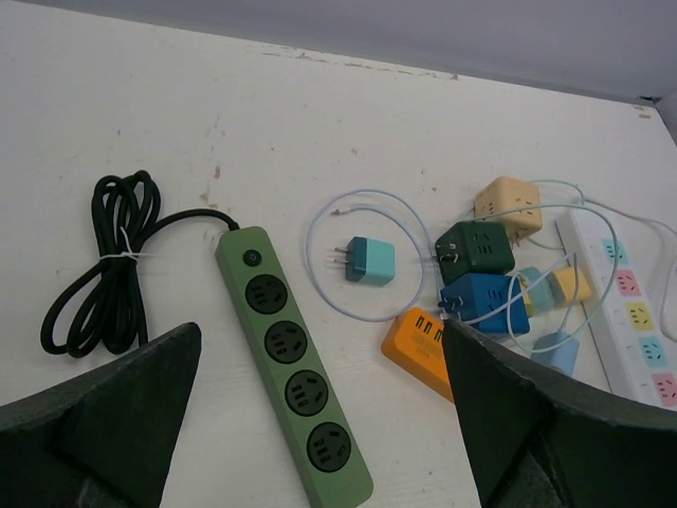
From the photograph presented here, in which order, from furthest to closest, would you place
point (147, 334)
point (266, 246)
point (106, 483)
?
point (266, 246) > point (147, 334) > point (106, 483)

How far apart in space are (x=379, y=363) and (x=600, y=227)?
352 millimetres

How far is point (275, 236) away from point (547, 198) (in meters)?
0.38

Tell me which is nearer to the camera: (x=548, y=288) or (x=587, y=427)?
(x=587, y=427)

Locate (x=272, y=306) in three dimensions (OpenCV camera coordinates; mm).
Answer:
(-62, 41, 350)

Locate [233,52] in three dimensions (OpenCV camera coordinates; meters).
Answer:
(-0.135, -0.246, 0.492)

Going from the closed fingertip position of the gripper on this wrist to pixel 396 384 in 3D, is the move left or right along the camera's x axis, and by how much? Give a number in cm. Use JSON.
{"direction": "right", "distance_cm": 5.6}

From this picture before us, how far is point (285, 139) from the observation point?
46.4 centimetres

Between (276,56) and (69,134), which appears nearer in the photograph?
(69,134)

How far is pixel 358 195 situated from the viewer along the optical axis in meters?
0.47

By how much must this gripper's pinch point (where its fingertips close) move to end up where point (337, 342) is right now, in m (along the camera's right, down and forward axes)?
(0.001, 0.056, 0.242)

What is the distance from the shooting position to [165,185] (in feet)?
1.30

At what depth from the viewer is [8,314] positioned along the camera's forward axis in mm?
315

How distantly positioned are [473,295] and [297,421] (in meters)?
0.20

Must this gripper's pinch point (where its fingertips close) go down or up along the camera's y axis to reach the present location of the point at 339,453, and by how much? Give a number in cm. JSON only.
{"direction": "down", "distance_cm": 12.9}

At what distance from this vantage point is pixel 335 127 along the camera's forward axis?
0.49 metres

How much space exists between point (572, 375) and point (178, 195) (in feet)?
1.52

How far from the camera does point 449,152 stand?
0.54 m

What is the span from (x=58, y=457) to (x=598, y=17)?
772 millimetres

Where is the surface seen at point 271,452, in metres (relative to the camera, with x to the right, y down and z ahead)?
(-0.060, 0.159, 0.335)

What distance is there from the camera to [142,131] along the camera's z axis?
41.3 centimetres

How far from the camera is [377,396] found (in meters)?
0.38

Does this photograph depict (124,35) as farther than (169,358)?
Yes

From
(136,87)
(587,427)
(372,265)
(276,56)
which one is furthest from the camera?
(276,56)

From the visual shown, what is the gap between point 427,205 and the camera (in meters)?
0.49

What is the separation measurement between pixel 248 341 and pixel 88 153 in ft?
0.77

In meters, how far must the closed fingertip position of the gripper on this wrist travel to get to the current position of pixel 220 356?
0.23
